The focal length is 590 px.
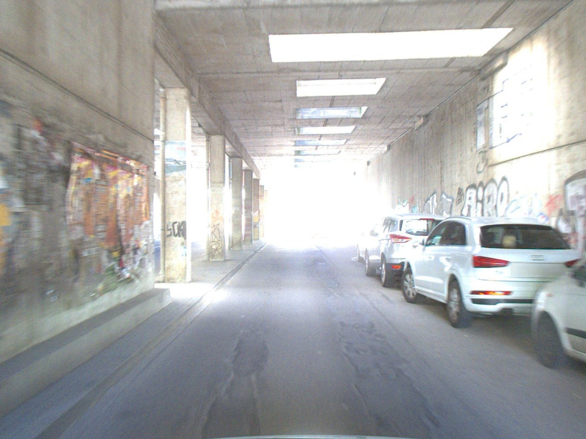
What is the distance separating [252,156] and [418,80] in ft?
58.5

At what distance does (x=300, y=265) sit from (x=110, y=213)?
13.3 meters

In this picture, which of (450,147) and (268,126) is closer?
(450,147)

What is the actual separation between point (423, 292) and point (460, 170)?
7.43 meters

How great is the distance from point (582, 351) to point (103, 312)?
530cm

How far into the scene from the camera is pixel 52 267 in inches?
220

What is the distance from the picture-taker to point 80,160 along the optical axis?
629 cm

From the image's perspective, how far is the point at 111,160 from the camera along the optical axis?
738 centimetres

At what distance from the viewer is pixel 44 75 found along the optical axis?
17.8 feet

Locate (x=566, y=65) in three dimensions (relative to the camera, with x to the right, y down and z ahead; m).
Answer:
(4.86, -2.62, 10.54)

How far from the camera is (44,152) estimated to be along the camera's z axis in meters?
5.36

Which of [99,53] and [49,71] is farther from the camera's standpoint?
[99,53]

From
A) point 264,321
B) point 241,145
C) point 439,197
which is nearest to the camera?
point 264,321

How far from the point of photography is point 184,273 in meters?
13.2

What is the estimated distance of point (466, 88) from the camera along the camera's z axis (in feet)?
54.0

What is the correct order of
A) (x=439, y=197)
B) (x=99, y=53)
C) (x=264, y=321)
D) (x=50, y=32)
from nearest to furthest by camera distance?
(x=50, y=32)
(x=99, y=53)
(x=264, y=321)
(x=439, y=197)

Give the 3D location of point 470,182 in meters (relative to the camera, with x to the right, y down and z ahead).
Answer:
(4.81, -0.95, 16.03)

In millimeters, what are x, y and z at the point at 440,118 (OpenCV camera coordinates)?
(4808, -3147, 19315)

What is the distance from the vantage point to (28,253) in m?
5.05

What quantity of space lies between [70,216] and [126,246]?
1.98m

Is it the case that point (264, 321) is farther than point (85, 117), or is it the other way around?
point (264, 321)

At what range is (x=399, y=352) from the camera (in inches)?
277

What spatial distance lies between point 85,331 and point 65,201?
1.28 m
